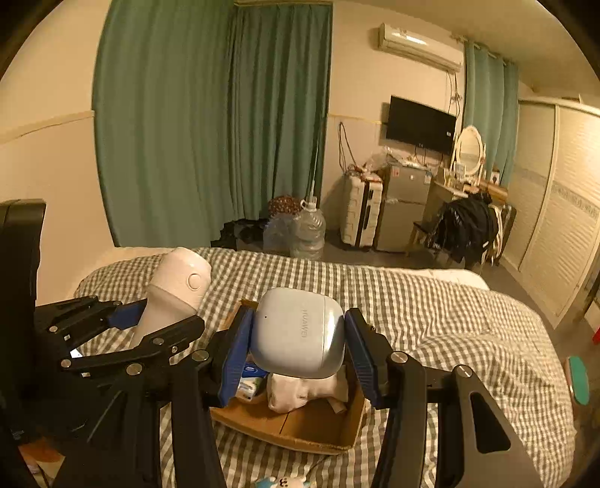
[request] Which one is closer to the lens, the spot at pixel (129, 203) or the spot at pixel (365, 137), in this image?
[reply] the spot at pixel (129, 203)
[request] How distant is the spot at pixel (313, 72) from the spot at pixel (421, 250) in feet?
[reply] 6.6 ft
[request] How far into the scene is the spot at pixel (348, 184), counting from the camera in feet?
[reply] 6.2 ft
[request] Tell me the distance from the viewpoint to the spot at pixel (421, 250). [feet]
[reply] 6.6 ft
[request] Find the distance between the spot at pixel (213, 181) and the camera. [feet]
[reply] 5.9 ft
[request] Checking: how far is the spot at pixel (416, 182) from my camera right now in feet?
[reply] 5.6 ft
